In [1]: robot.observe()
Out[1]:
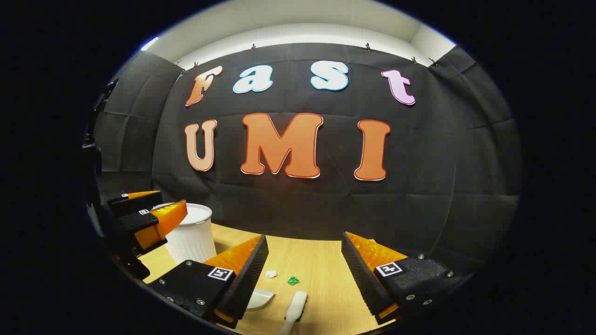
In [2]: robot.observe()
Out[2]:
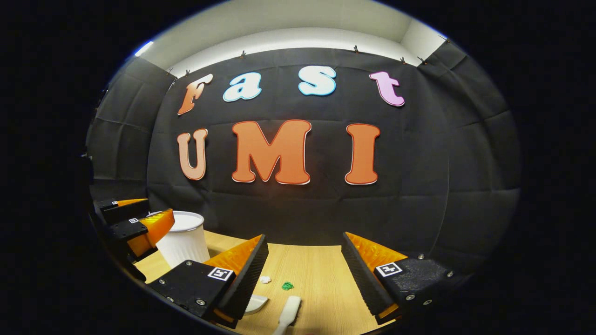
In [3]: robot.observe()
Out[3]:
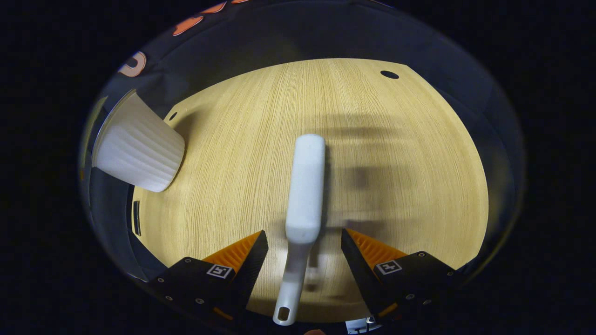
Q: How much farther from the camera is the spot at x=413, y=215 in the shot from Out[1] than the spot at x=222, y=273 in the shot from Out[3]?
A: 57.4 cm
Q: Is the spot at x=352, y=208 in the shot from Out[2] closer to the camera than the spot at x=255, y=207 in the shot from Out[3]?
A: no
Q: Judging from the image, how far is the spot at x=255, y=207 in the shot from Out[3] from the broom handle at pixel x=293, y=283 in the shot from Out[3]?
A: 11.5 cm
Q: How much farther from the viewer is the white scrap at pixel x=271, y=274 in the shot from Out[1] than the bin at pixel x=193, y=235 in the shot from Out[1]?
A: 8.0 cm
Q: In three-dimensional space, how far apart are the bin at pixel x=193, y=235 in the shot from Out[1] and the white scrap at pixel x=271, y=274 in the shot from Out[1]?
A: 29.1 cm
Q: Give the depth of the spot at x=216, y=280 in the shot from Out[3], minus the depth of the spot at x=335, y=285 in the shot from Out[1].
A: -30.6 cm
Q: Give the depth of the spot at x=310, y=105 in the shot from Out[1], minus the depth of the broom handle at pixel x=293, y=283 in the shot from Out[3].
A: 56.0 cm
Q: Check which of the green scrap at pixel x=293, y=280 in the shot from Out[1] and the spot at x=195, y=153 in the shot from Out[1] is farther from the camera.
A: the spot at x=195, y=153 in the shot from Out[1]
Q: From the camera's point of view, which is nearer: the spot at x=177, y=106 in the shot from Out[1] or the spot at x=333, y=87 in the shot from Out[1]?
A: the spot at x=333, y=87 in the shot from Out[1]
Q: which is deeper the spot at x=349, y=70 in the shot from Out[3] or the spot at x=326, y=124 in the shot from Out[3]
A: the spot at x=349, y=70 in the shot from Out[3]
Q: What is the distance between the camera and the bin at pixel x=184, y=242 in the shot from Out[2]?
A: 32.2 cm
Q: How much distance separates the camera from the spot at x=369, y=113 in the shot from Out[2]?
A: 64.3 cm
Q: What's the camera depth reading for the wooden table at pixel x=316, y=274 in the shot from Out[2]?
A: 45.5 cm
